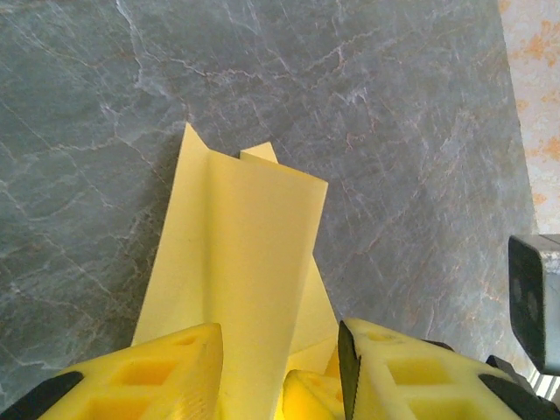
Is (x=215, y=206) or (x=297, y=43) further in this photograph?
(x=297, y=43)

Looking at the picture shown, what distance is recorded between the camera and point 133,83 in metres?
0.138

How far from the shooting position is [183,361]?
0.068 m

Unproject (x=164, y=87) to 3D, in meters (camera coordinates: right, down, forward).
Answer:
(-0.047, -0.053, 0.146)

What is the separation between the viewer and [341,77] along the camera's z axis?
223 millimetres

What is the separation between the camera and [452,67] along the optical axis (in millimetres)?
337

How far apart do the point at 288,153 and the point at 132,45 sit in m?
0.089

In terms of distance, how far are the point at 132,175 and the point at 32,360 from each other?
7.1cm

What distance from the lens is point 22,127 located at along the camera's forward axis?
11.3 cm

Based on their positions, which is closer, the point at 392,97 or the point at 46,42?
the point at 46,42

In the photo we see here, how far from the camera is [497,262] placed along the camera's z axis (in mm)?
367

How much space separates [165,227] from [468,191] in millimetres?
304

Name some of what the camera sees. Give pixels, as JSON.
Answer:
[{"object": "dark grey block", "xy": [535, 297]}]

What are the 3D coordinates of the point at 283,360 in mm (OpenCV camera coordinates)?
(3, 55, 126)

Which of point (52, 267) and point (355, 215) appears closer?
point (52, 267)

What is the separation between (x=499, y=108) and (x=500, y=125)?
0.021m

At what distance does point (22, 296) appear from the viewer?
4.31 inches

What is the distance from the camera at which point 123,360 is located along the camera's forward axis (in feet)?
0.221
